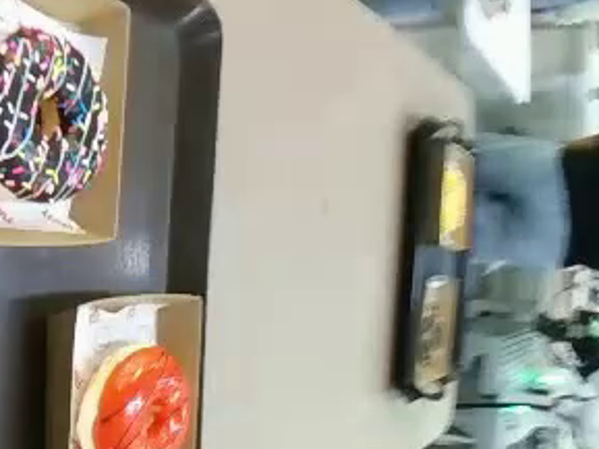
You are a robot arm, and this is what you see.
From the camera, how far is the purple-dark donut at (36, 114)? [cm] Answer in a sentence. -> In this image, the depth of the purple-dark donut at (36, 114) is roughly 36.5 centimeters.
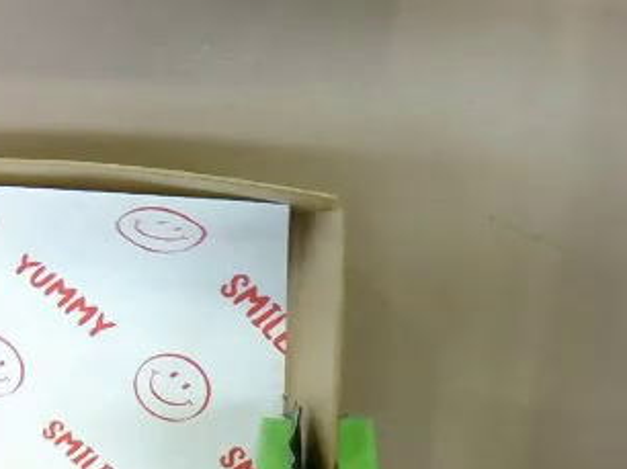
From the camera, how far is the spot at (205, 302)? [cm] Answer in a sentence. -> In this image, the depth of the spot at (205, 302) is roughly 15.0 centimeters.
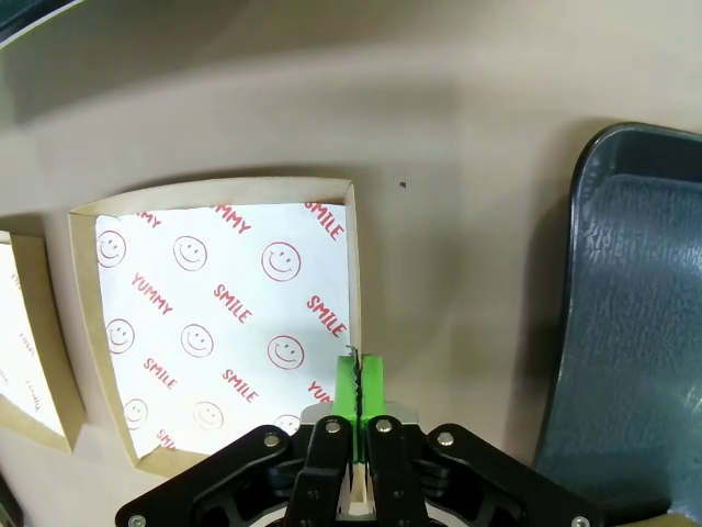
From the camera, how far is the empty paper box at (219, 318)? [cm] Answer in a sentence. -> In this image, the depth of the empty paper box at (219, 318) is roughly 17.7 centimeters.
